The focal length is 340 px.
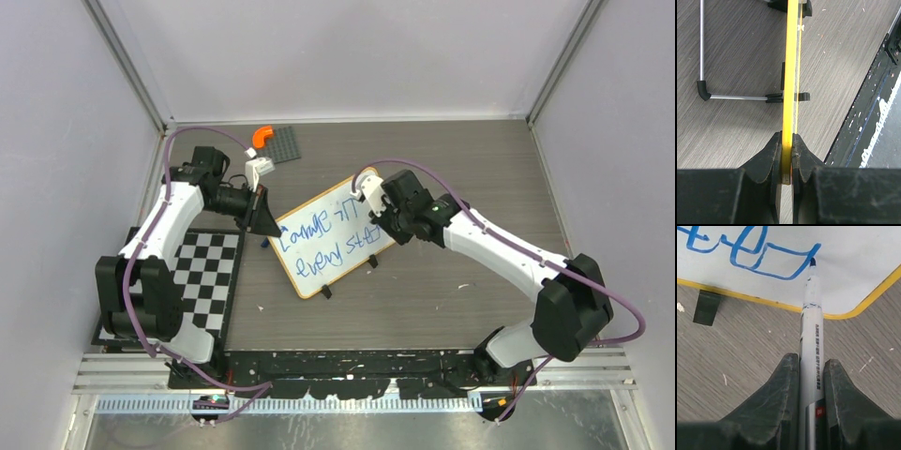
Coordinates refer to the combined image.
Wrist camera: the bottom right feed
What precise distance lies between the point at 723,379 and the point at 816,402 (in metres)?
0.164

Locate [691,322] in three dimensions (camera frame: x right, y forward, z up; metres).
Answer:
(-0.069, 0.251, 0.011)

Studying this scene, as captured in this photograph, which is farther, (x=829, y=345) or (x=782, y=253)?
(x=829, y=345)

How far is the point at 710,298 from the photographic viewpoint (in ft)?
0.703

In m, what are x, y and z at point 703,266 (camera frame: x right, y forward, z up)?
(-0.048, 0.197, 0.041)

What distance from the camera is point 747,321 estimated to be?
0.256 m

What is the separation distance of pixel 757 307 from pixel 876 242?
11.5cm

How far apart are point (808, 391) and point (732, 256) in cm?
9.8

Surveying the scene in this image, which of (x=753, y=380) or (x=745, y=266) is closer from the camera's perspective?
(x=745, y=266)

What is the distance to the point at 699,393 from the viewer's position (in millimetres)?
269

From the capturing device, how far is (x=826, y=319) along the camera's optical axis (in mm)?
264

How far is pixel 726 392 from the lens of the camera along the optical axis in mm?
272

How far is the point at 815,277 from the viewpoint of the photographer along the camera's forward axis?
162 mm

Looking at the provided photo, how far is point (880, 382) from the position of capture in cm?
28.9

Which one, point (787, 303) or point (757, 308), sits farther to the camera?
point (757, 308)

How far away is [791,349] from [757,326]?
33 mm

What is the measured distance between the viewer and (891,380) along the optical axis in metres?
0.290
